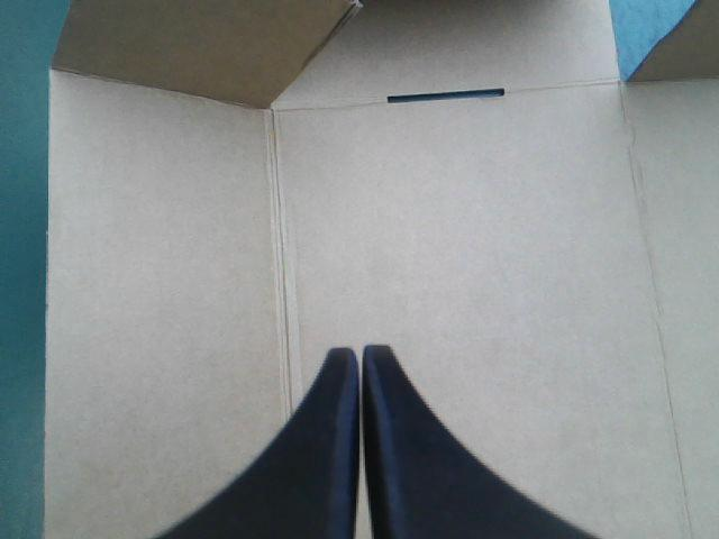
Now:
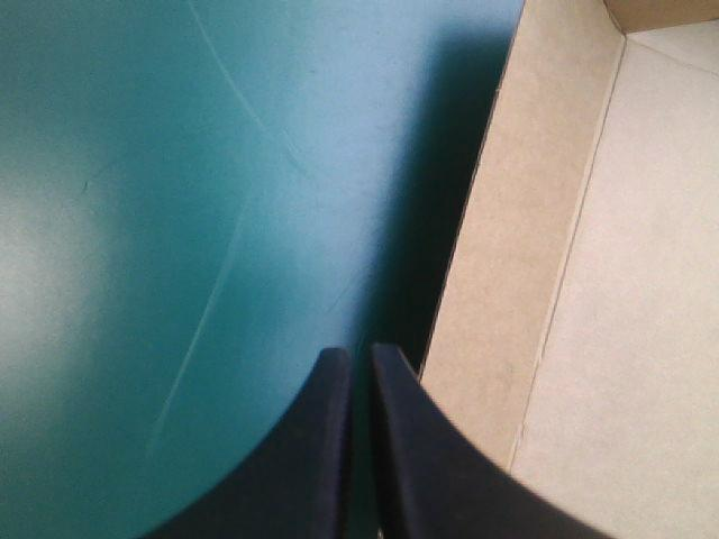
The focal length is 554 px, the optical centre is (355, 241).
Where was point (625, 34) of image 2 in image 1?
[266, 108]
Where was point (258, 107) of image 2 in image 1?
out of view
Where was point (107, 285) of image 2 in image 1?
out of view
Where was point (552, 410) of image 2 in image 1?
hidden
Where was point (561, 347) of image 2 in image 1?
hidden
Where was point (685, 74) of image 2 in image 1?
[350, 115]
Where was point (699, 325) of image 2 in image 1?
[462, 351]
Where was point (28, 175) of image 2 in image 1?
out of view
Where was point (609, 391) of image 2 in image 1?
hidden
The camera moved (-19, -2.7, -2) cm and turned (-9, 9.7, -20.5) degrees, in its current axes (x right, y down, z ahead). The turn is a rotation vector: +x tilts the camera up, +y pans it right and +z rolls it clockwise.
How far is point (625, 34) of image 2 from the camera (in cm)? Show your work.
In image 1: (266, 108)
Lens distortion: small
Corrected for the turn = (266, 108) rotated by (9, -9.7, 20.5) degrees = (235, -37)
Parallax in x = 235 - 625 = -390 px
Pixels from centre = 235 - 355 = -120 px
Depth = (focal length * move right - pixels from centre * move ahead) / parallax = (554 * (-19) - (-120) * (-2)) / (-390) = (-10526 - 240) / (-390) = -10766 / (-390) = 27.6 cm
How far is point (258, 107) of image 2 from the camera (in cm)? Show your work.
In image 1: out of view, so can't triangulate
Depth ~ 24.6 cm
